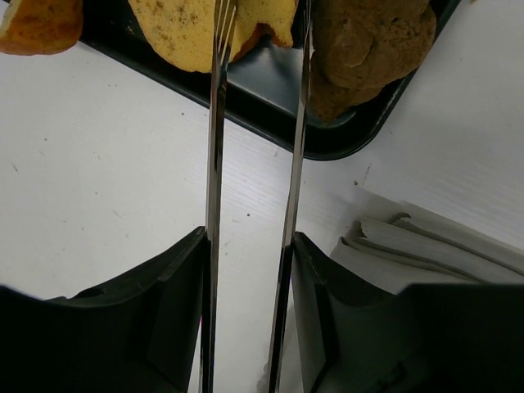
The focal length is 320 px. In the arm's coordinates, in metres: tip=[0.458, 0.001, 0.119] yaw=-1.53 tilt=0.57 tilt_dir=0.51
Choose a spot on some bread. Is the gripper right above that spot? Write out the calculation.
Bread: pixel (37, 26)
Where the gripper would land: (292, 174)
Gap right in the image ≈ -0.141 m
Gap up in the image ≈ 0.096 m
Image right, in the arm's axes = (cos(yaw), sin(yaw)) = (cos(-1.53), sin(-1.53)) = (0.041, -0.999)
Image up, in the arm's axes = (-sin(yaw), cos(yaw)) = (0.999, 0.041)
Move = gap right × image right + gap up × image up = -0.141 × (0.041, -0.999) + 0.096 × (0.999, 0.041) = (0.090, 0.145) m
Goal = tip + move = (0.458, 0.001) + (0.090, 0.145) = (0.548, 0.146) m
Length of the move = √(0.090² + 0.145²) = 0.171 m
Lined up (within 0.02 m)? 0.171 ≥ 0.02, so no
